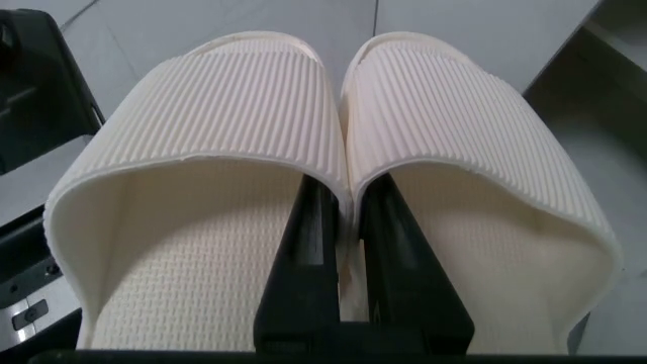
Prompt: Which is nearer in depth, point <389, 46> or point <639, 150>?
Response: Closer: point <389, 46>

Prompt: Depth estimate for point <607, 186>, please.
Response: About 495 mm.

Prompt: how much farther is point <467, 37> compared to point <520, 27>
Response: It's 69 mm deeper.

